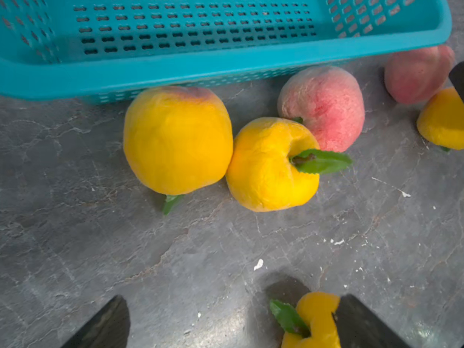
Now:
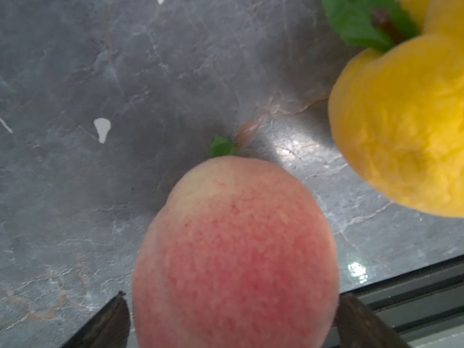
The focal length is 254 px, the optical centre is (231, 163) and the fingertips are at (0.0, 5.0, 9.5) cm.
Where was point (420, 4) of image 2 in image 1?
[307, 318]
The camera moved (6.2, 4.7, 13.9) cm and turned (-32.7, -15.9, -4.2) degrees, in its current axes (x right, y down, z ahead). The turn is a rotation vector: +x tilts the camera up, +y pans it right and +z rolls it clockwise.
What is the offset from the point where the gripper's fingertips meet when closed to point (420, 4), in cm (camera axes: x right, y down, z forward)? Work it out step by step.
Match in image 1: (307, 318)
Lens distortion: small, but non-square pixels can throw off triangulation
Depth by eye ≈ 7.7 cm
Right of the camera ≈ 5.7 cm
Down from the camera ≈ -4.5 cm
From the fingertips = (right, down, depth) - fingertips = (5.7, -4.5, 7.7) - (0.0, 5.0, 9.5) = (5.7, -9.5, -1.8) cm
Between the fingers? no
